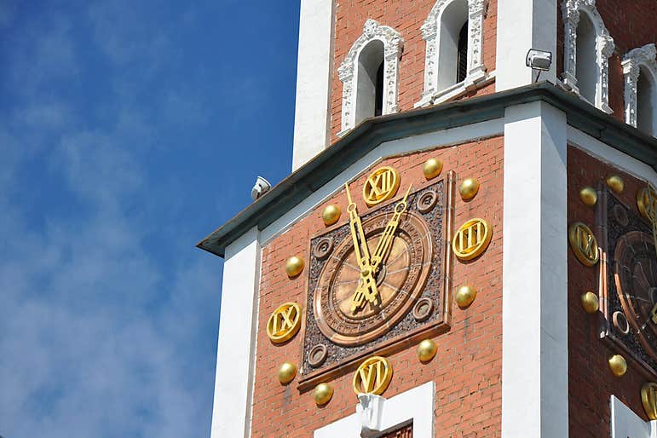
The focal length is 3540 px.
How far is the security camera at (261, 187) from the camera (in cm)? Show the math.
Edge pixels: (251, 197), (270, 182)
True size ≈ 30.2 cm
Size in the image = √((270 - 251)² + (197 - 182)²) = 24 px
Depth = focal length × true size / size in the image = 3540 × 30.2 / 24 = 4454.5 cm
